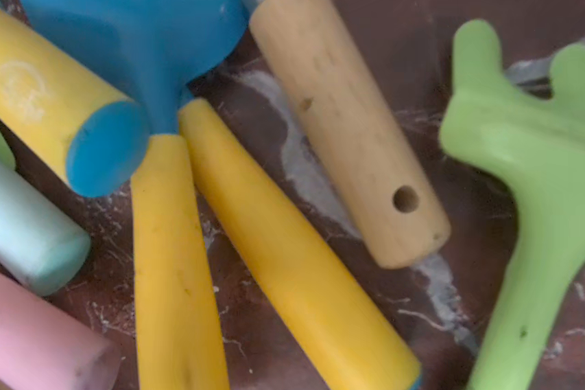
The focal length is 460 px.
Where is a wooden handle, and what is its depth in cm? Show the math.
Pixel: (356, 135)
Endpoints: (311, 144), (386, 103)
Apparent size = sqrt((386 - 311)^2 + (144 - 103)^2) = 85 px
Actual size ≈ 2.3 cm
Depth = focal length * actual size / apparent size = 460 * 2.3 / 85 = 12.4 cm
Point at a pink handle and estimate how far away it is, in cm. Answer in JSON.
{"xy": [22, 338], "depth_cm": 13.5}
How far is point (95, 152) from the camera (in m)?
0.11
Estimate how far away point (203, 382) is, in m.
0.12
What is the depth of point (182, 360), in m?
0.12
